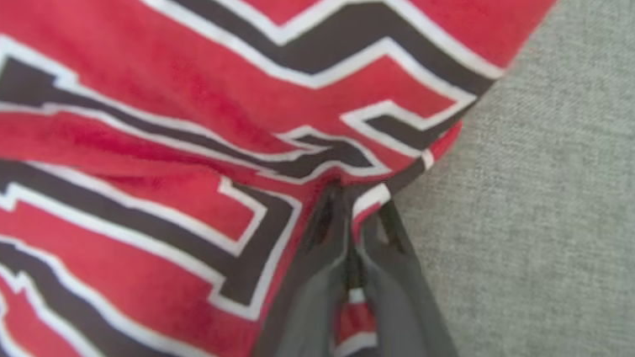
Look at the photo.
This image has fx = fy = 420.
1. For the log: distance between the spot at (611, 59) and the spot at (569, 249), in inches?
2.1 inches
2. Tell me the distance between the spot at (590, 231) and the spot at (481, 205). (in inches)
1.1 inches
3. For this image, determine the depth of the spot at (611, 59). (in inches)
3.9 inches
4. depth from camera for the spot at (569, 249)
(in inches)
3.7 inches
